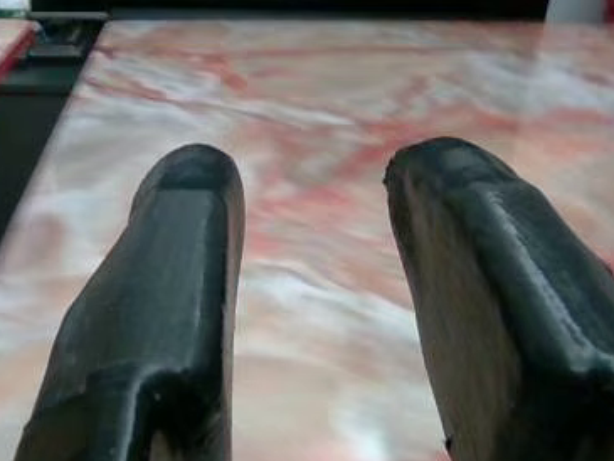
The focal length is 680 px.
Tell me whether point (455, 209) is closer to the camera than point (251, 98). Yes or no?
Yes

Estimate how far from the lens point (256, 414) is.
27.8 cm

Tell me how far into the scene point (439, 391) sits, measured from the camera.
9.1 cm

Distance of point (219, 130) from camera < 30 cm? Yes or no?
No

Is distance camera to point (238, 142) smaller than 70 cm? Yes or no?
Yes

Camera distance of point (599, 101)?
67.2 cm

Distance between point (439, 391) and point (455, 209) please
2.5 cm

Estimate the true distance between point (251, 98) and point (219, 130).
8.7 cm

